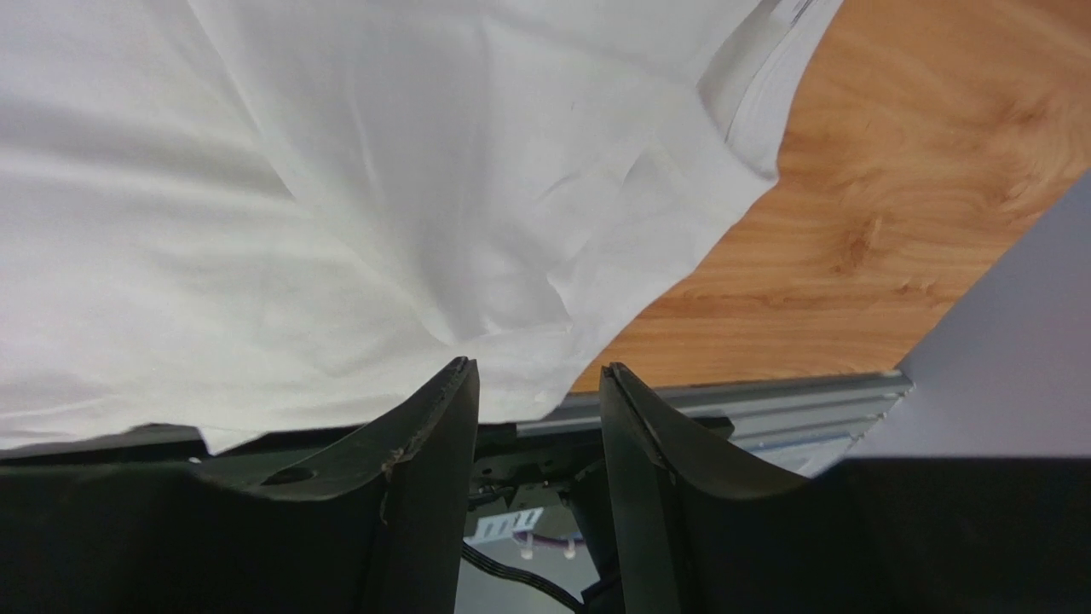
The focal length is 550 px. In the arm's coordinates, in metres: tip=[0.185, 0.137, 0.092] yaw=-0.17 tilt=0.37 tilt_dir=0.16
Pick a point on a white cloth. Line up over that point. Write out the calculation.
White cloth: at (338, 193)
Going straight down, the gripper lands at: (461, 205)
Error right in the picture ≈ -0.042 m
Error up in the picture ≈ 0.013 m
Picture right, in the arm's axes = (cos(yaw), sin(yaw)) = (cos(-0.17), sin(-0.17)) = (0.986, -0.169)
Picture up, in the arm's axes = (-sin(yaw), cos(yaw)) = (0.169, 0.986)
Move = error right * picture right + error up * picture up = -0.042 * (0.986, -0.169) + 0.013 * (0.169, 0.986) = (-0.039, 0.020) m
Goal = tip + move = (0.185, 0.137) + (-0.039, 0.020) = (0.146, 0.157) m
Length of the move = sqrt((-0.039)^2 + 0.020^2) = 0.044 m
Lined up to begin with (within 0.02 m)? 0.044 >= 0.02, so no
